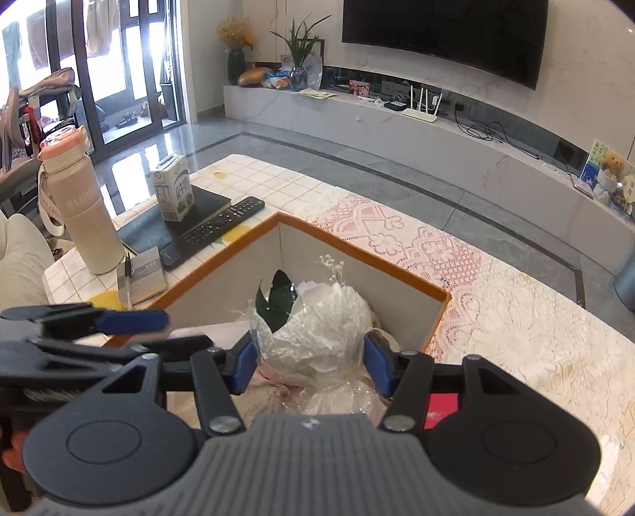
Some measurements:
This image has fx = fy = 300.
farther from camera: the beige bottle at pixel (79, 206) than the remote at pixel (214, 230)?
no
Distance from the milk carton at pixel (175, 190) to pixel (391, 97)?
65.3 inches
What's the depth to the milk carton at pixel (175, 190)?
17.5 inches
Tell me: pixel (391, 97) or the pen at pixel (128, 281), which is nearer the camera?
the pen at pixel (128, 281)
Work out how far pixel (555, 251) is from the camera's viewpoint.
44.3 inches
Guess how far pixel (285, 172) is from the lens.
25.2 inches
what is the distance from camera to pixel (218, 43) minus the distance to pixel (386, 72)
13.1 inches
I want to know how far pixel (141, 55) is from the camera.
64.9 inches
